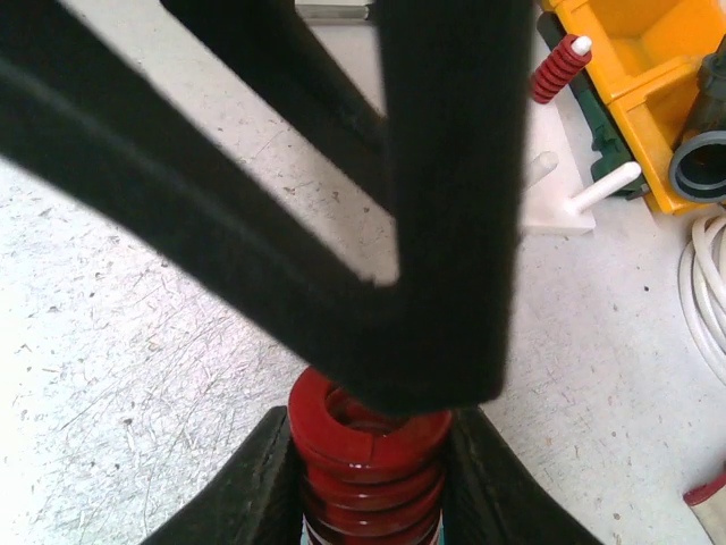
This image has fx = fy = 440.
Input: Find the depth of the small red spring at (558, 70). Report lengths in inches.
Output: approximately 14.8 inches
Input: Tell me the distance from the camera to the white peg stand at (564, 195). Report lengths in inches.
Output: approximately 14.5 inches
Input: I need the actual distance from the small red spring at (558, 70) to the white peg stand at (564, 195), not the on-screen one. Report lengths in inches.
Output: approximately 4.3 inches
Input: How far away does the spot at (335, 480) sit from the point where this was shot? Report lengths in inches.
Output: approximately 3.0 inches
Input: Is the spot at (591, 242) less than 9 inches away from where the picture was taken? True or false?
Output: false
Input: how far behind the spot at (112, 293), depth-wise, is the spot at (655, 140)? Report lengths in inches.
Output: approximately 6.4 inches
